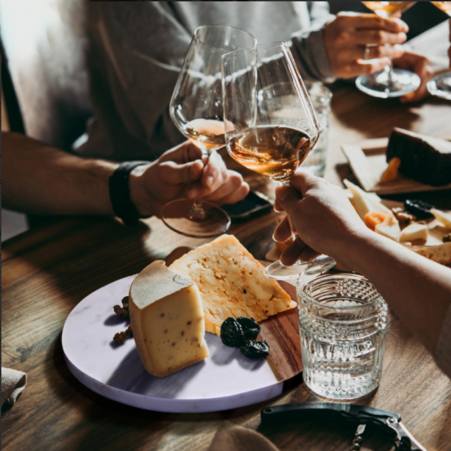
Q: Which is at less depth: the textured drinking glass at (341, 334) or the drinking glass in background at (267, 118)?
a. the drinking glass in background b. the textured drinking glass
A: b. the textured drinking glass
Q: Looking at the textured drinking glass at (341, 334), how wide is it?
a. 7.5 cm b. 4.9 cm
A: a. 7.5 cm
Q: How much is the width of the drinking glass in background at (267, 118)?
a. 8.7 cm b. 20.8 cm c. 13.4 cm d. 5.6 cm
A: a. 8.7 cm
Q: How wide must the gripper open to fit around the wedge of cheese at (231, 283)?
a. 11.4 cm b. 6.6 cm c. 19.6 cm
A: a. 11.4 cm
